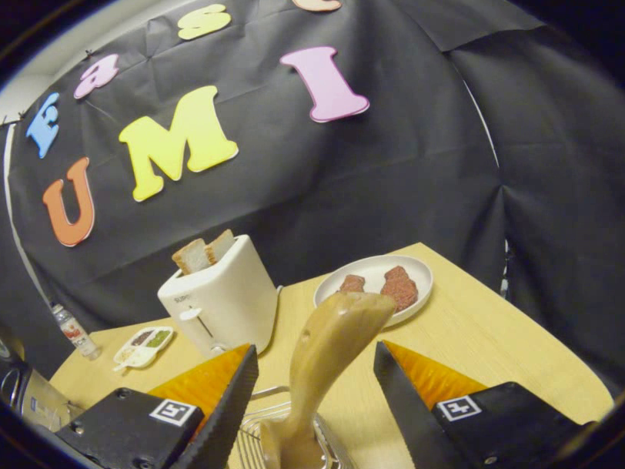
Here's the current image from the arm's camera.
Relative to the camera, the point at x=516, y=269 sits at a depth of sixty-four centimetres.
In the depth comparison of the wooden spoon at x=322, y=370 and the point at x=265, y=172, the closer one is the wooden spoon at x=322, y=370.
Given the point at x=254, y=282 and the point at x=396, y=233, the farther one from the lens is the point at x=396, y=233.
